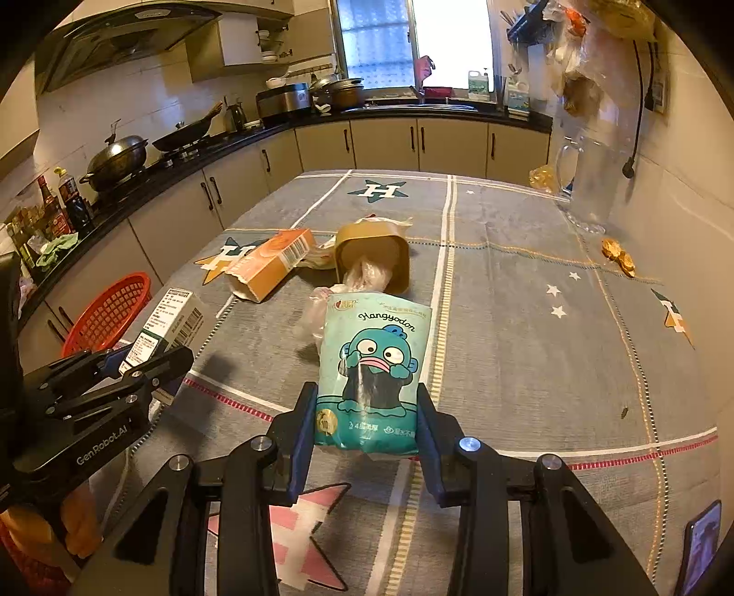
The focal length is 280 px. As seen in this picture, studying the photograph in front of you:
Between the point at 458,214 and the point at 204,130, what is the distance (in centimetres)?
132.4

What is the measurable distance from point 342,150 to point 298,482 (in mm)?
1672

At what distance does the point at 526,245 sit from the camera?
11.95 inches

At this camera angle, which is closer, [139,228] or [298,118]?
[139,228]

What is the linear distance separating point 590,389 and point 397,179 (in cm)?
47.5

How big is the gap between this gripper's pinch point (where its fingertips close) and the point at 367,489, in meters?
0.07

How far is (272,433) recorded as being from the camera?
8.3cm

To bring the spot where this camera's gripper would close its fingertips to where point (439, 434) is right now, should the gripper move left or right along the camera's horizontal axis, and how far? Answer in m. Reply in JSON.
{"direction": "right", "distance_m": 0.024}

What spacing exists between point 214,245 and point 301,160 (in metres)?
1.44

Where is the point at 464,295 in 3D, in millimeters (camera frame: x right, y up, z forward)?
(96, 20, 251)

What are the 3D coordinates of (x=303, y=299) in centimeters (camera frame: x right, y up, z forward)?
(-5.7, 1.6, 26.7)

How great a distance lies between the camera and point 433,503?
13.2 centimetres

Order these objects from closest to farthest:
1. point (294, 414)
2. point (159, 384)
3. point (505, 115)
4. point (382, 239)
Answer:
point (294, 414) < point (159, 384) < point (382, 239) < point (505, 115)

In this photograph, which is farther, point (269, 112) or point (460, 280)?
point (269, 112)

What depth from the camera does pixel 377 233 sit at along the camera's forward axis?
220 millimetres

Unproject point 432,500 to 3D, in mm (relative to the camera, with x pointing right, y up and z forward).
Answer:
(41, -106, 133)

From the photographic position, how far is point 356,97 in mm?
1429

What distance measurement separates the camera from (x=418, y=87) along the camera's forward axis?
129.9cm

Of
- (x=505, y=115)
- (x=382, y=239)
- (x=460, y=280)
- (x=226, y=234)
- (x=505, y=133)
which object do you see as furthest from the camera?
(x=505, y=115)

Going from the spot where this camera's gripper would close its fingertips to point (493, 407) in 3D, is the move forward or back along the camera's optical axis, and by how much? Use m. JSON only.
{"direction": "forward", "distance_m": 0.042}

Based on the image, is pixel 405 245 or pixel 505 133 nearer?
pixel 405 245

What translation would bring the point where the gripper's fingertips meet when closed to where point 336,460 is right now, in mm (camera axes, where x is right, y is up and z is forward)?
(-17, -53, 29)

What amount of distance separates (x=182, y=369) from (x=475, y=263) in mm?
288

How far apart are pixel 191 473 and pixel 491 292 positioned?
0.873ft

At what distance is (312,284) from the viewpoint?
282 mm

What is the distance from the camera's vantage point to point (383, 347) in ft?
0.37

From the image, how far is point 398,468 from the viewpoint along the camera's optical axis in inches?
5.94
